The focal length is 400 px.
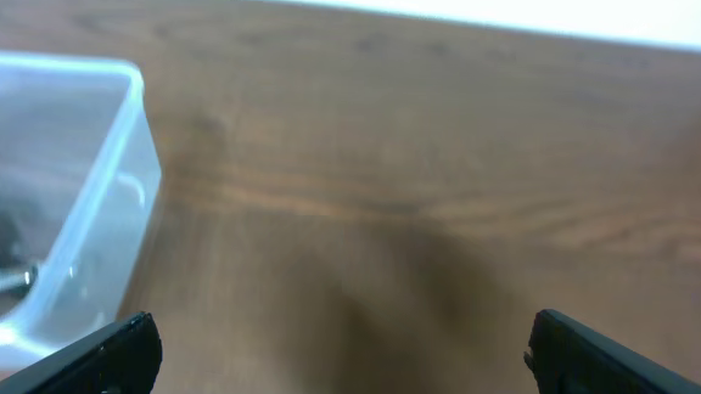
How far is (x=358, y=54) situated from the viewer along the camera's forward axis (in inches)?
18.40

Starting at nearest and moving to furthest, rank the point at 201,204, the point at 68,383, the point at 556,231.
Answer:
the point at 68,383 → the point at 201,204 → the point at 556,231

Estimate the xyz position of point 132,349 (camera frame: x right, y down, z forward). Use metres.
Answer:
(-0.047, 0.033, 0.082)

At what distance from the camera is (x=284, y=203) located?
32.6 cm

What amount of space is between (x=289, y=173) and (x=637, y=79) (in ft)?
1.494

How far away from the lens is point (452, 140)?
0.395 metres

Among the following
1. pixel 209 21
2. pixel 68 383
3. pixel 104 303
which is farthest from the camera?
pixel 209 21

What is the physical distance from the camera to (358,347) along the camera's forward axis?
0.860ft

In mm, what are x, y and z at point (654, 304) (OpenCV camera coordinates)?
(233, 83, 308)

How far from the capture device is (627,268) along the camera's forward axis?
1.069ft

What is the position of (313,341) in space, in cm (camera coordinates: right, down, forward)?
(-2.5, 9.6, 26.2)

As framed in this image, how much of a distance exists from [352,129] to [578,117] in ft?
0.838

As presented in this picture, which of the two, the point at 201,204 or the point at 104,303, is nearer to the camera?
the point at 104,303

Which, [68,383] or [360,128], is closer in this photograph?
[68,383]

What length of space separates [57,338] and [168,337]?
0.074m

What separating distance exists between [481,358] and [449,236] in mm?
96

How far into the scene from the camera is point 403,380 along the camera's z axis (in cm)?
25.3

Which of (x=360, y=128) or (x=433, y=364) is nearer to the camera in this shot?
(x=433, y=364)

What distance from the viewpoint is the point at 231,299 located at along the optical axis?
0.891 feet

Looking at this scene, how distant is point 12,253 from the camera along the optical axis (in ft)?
0.888

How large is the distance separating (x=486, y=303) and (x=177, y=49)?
40.9 centimetres

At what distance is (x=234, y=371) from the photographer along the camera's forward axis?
244 millimetres

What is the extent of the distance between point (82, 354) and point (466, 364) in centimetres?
24.7
